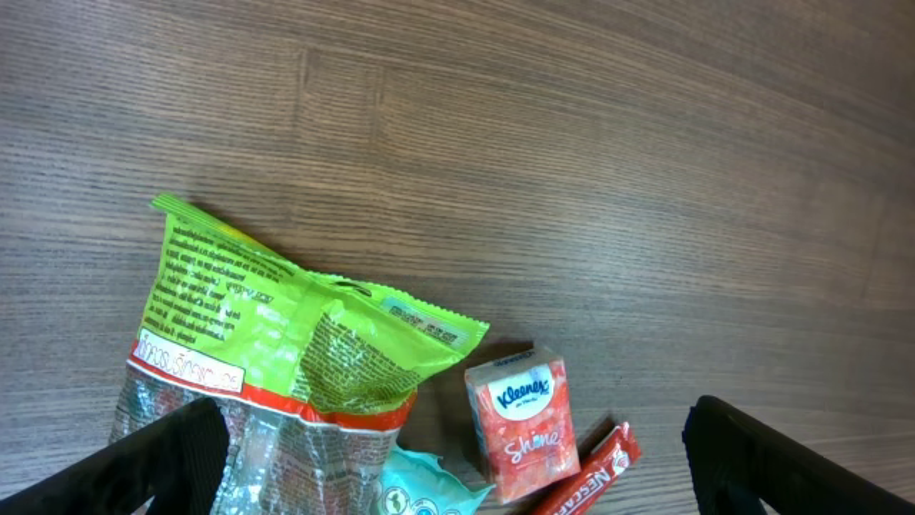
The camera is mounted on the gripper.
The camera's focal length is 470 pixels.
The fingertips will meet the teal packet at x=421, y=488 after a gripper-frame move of 18 mm to the left, 133 mm down and 86 mm forward.
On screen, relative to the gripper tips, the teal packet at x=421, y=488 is lower.
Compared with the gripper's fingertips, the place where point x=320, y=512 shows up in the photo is lower.
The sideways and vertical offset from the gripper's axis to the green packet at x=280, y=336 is 69 mm to the left and 36 mm down.
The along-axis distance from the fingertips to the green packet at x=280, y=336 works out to 80 mm.
